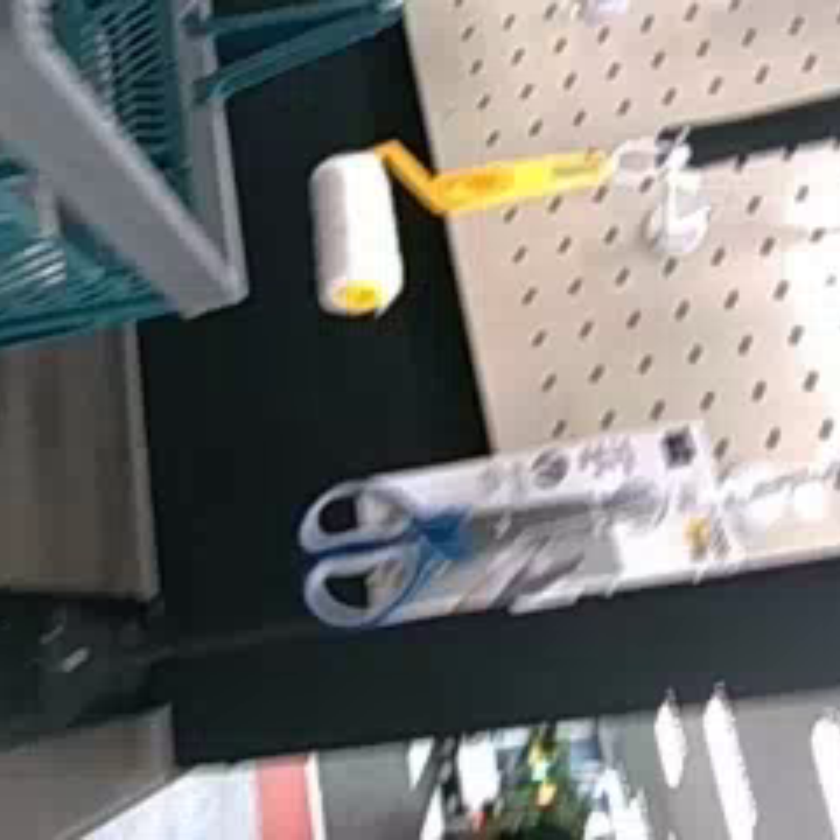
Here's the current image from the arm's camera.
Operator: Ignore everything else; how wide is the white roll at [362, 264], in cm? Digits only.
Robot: 4.4
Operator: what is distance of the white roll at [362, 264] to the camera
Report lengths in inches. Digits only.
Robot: 15.4
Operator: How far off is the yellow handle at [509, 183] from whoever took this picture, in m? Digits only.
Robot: 0.398
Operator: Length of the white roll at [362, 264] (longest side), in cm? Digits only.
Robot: 8.9
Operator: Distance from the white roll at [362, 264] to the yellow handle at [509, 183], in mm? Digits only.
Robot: 89
